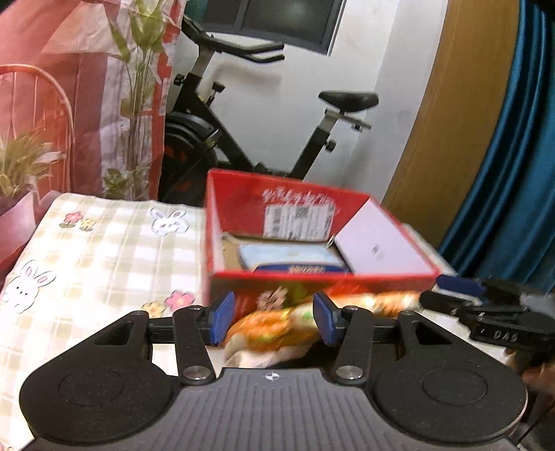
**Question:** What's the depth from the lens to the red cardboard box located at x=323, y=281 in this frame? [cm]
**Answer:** The camera is 24.6 cm from the red cardboard box located at x=323, y=281.

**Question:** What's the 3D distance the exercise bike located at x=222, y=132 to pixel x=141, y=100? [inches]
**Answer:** Straight line: 16.4 in.

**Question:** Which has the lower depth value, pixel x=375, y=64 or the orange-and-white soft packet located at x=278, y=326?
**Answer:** The orange-and-white soft packet located at x=278, y=326 is in front.

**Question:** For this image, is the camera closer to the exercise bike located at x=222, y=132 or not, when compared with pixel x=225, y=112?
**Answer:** yes

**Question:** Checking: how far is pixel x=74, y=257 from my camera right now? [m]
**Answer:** The camera is 0.320 m from pixel x=74, y=257.

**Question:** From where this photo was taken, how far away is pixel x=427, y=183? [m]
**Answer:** Approximately 0.760 m.

